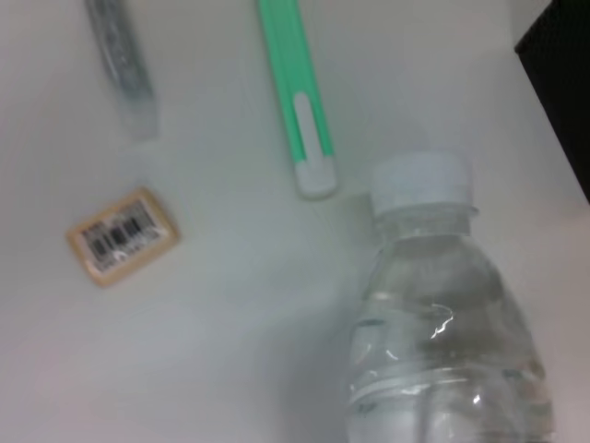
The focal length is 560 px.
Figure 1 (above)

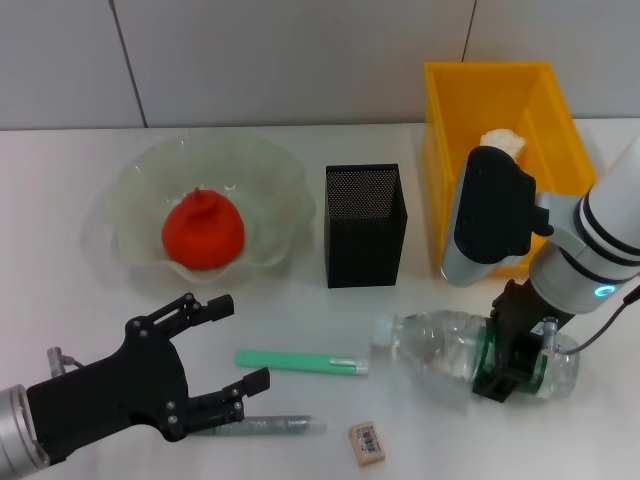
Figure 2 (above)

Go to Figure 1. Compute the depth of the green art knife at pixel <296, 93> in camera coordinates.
20.9 centimeters
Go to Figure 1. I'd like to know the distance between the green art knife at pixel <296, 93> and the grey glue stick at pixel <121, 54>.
6.5 centimeters
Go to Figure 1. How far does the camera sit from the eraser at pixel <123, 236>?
19.3 centimeters
